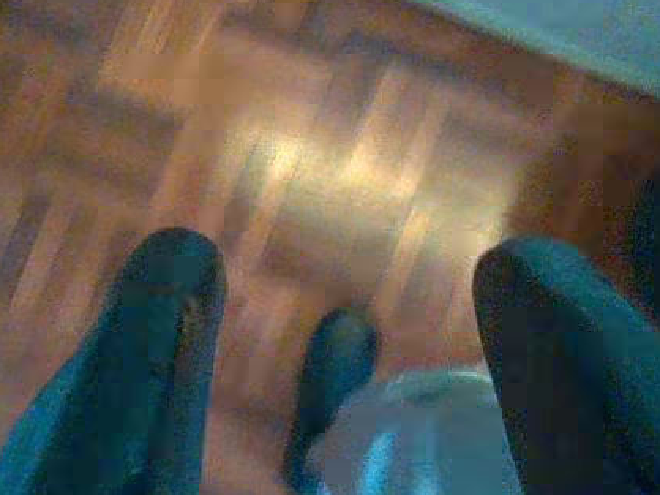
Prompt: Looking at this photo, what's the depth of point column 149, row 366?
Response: Looks like 0.065 metres.

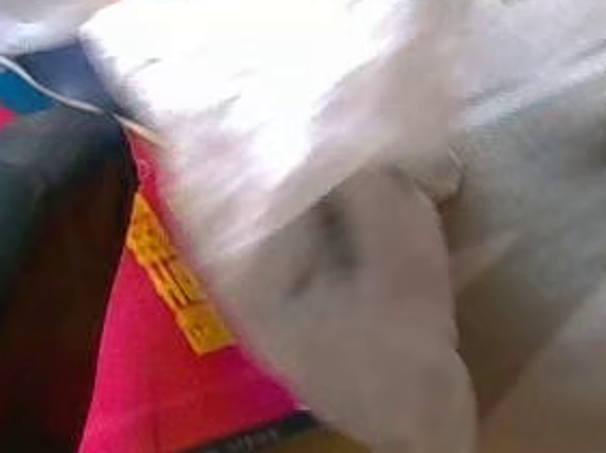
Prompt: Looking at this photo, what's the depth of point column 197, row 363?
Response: Looks like 0.110 metres.

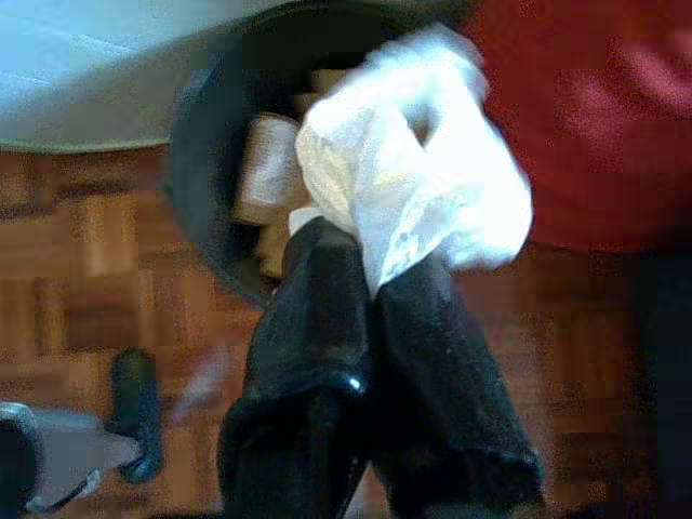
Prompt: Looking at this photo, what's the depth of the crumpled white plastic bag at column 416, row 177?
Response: Looks like 0.069 metres.

